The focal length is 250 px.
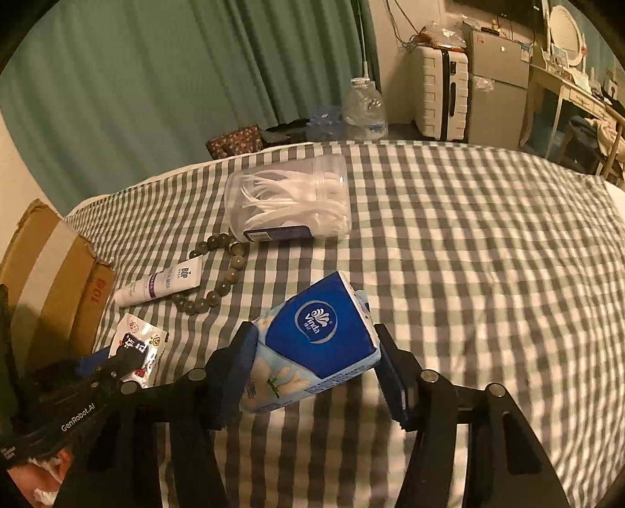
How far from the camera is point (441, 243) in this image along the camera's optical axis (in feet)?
0.578

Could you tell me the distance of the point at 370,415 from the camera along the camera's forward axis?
118mm

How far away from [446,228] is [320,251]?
4.26 inches

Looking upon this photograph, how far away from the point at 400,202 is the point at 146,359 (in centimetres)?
26.6

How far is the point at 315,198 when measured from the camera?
0.572ft

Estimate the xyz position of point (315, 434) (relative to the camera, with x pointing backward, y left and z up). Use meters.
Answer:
(-0.117, -0.002, -0.108)

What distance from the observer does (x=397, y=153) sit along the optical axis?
0.236 meters

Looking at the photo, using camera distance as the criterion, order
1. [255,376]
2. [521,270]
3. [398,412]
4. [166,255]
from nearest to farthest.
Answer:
1. [398,412]
2. [255,376]
3. [521,270]
4. [166,255]

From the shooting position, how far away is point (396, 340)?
144mm

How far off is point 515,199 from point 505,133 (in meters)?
1.432

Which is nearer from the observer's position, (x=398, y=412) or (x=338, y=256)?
(x=398, y=412)

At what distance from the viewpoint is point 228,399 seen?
0.069 metres

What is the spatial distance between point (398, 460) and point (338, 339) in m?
0.094

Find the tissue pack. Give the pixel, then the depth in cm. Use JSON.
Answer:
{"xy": [313, 347], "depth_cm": 9.8}

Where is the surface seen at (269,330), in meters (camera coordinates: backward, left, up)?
(-0.110, 0.020, -0.036)

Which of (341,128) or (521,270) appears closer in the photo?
(521,270)

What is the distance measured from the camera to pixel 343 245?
0.641ft

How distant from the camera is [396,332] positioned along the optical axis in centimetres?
14.7
